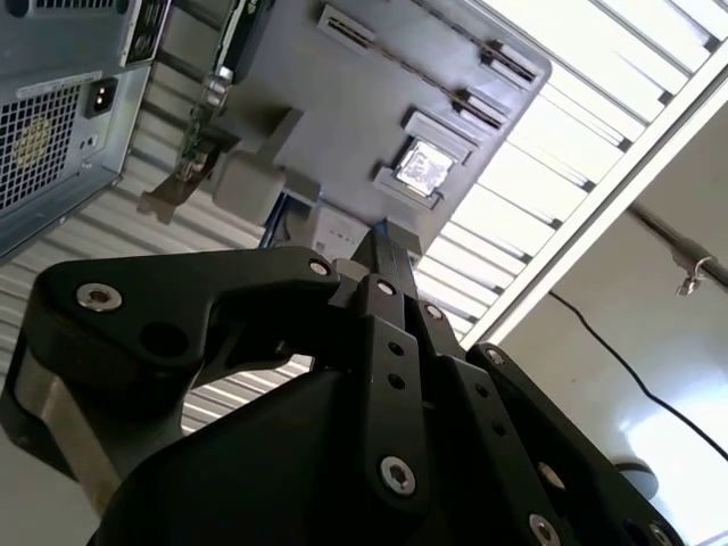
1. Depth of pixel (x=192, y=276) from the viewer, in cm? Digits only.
8.5
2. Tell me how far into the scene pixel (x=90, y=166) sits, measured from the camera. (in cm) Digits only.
33.0
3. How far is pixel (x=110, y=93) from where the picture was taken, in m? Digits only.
0.306
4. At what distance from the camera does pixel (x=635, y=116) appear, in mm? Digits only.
337
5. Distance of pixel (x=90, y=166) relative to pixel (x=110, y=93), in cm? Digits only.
5.8
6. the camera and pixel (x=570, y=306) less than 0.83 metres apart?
No
